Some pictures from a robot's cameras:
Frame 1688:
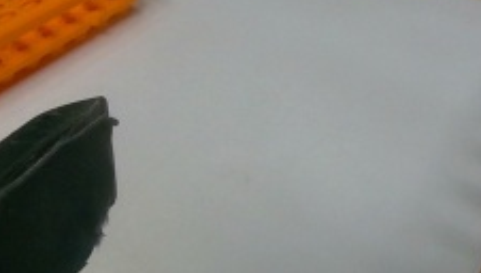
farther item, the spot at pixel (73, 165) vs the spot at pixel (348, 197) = spot at pixel (348, 197)
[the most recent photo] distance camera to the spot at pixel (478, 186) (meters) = 0.24
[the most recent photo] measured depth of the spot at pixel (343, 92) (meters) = 0.31
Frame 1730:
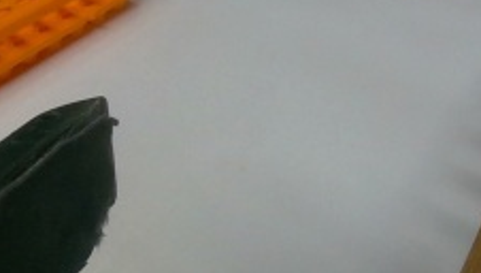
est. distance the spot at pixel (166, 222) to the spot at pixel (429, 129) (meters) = 0.16
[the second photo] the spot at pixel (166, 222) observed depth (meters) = 0.26
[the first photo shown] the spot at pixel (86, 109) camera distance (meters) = 0.08
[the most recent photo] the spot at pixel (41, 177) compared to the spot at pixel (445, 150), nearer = spot at pixel (41, 177)
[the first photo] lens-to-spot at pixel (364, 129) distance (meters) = 0.29
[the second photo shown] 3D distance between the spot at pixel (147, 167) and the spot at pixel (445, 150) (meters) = 0.18
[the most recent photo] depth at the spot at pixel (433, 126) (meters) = 0.27
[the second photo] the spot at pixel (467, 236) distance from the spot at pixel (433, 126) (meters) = 0.07
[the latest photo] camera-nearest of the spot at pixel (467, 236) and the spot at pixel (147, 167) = spot at pixel (467, 236)
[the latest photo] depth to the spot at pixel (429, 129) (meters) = 0.27
